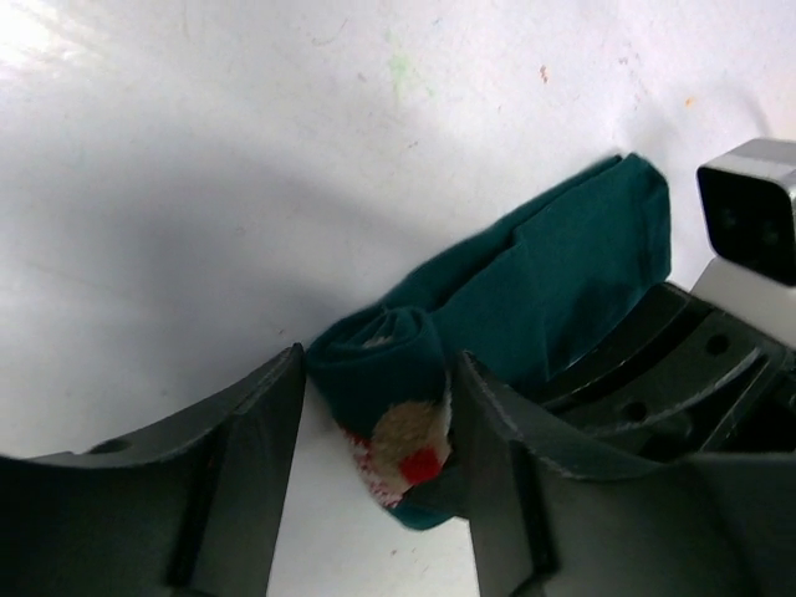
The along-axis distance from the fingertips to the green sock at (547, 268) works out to 2.3 inches.
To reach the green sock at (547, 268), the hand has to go right.
